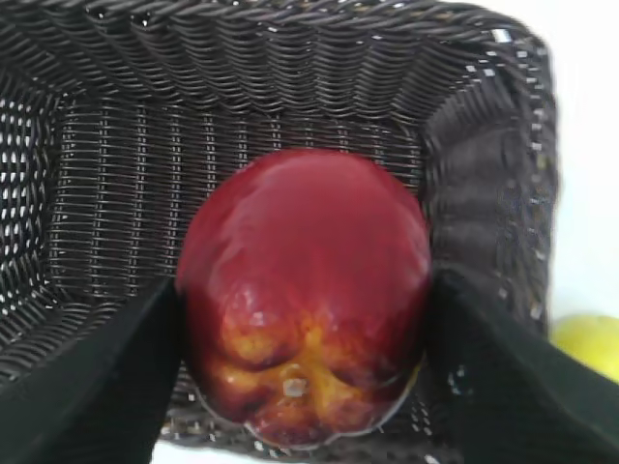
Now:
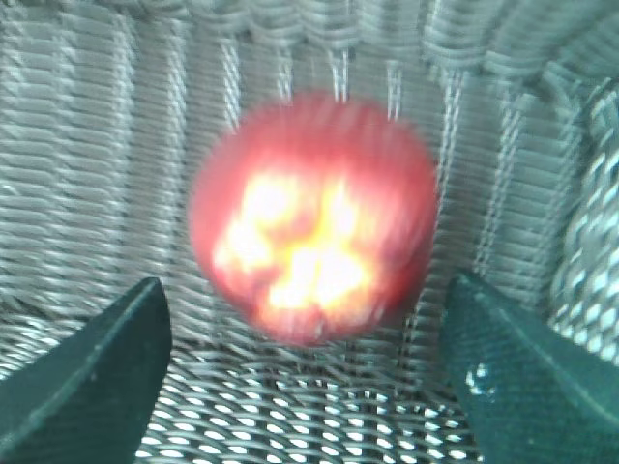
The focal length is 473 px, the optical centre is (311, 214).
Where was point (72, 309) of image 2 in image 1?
[108, 295]
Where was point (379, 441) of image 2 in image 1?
hidden
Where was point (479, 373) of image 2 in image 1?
on the gripper
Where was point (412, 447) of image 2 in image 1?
hidden
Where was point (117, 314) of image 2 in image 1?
on the gripper
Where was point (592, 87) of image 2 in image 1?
[420, 123]
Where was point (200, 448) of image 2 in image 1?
hidden
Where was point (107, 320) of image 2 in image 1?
on the gripper
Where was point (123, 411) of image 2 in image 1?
on the gripper
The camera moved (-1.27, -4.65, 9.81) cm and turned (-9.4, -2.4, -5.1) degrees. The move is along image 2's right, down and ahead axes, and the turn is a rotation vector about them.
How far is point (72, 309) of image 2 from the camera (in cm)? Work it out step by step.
In image 1: (108, 295)
Lens distortion: small
With the camera's turn undone = (108, 295) rotated by (9.4, 2.4, 5.1) degrees = (130, 199)
Disparity in y = 199 − 309 = -110 px
Pixels from centre = 199 − 214 = -15 px
Depth = (focal length × move down − pixels from centre × move ahead) ÷ disparity = (473 × (-4.65) − (-15) × 9.81) ÷ (-110) = (-2199.45 − (-147.15)) ÷ (-110) = -2052.3 ÷ (-110) = 18.7 cm
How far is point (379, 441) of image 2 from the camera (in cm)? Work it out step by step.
In image 1: hidden, so can't triangulate
Estimated depth ≈ 17.7 cm
